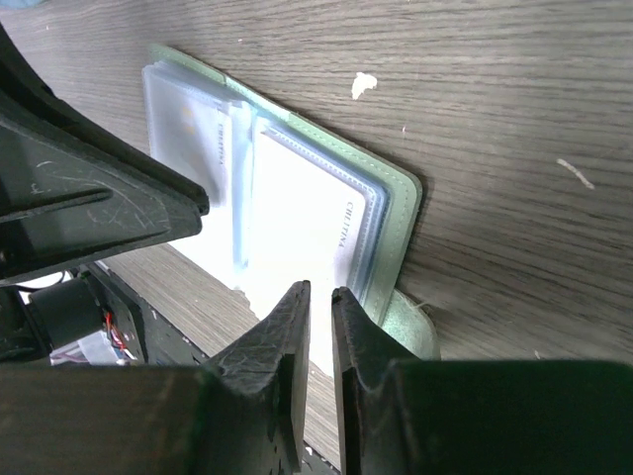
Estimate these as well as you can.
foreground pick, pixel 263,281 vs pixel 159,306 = pixel 263,281
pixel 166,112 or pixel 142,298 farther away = pixel 142,298
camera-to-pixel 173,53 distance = 8.0 inches
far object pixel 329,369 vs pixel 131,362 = pixel 131,362
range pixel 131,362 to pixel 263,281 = 13.6 inches
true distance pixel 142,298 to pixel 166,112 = 9.0 inches
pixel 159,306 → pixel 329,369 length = 8.5 inches
